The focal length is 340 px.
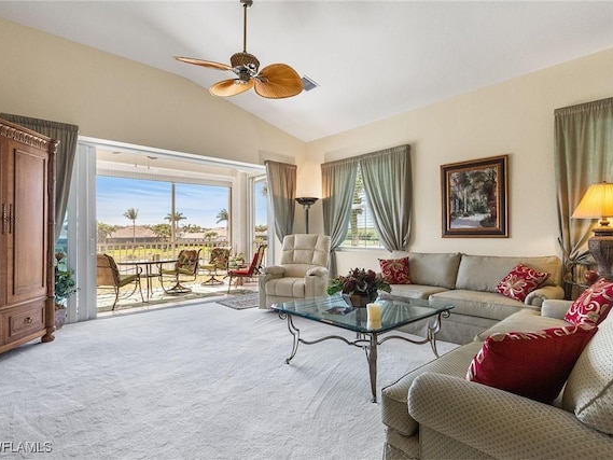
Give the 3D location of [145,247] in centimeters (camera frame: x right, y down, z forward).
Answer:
(-379, 41, 820)

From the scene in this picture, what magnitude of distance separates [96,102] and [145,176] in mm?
3846

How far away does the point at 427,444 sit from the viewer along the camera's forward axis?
1.24 metres

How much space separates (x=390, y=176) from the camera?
4.87 meters

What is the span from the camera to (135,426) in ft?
6.64

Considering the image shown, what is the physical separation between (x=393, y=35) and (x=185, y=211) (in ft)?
22.3

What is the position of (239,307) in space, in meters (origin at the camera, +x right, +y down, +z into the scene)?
(-0.98, 1.15, 5.05)

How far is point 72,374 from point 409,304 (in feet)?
9.42

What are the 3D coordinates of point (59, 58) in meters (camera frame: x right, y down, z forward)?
(-2.84, -1.98, 4.04)

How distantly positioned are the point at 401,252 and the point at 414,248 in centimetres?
25

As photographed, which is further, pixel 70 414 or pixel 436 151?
pixel 436 151

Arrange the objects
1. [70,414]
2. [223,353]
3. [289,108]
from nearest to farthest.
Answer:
[70,414] → [223,353] → [289,108]

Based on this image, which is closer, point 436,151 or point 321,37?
point 321,37

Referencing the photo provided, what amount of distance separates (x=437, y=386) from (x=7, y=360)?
3705 mm

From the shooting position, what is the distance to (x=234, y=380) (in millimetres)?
2588

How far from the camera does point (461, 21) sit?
3.02 m

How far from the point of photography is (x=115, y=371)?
2841mm

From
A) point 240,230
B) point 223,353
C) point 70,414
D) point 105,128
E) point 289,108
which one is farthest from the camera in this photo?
point 240,230

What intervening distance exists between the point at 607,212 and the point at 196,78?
508cm

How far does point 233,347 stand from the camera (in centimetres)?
334

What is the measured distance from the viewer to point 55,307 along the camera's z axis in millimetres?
3924

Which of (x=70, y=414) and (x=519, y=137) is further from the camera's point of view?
(x=519, y=137)

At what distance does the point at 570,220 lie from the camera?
10.8 ft
